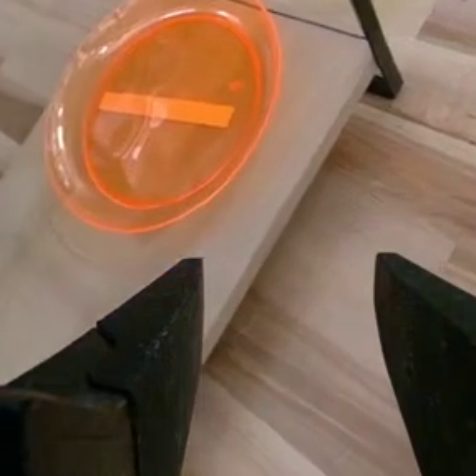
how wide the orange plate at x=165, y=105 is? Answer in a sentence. The real width of the orange plate at x=165, y=105 is roughly 0.162 m.
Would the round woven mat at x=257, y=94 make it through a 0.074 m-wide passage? I don't see any round woven mat in this image.
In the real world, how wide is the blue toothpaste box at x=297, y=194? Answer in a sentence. I don't see a blue toothpaste box.
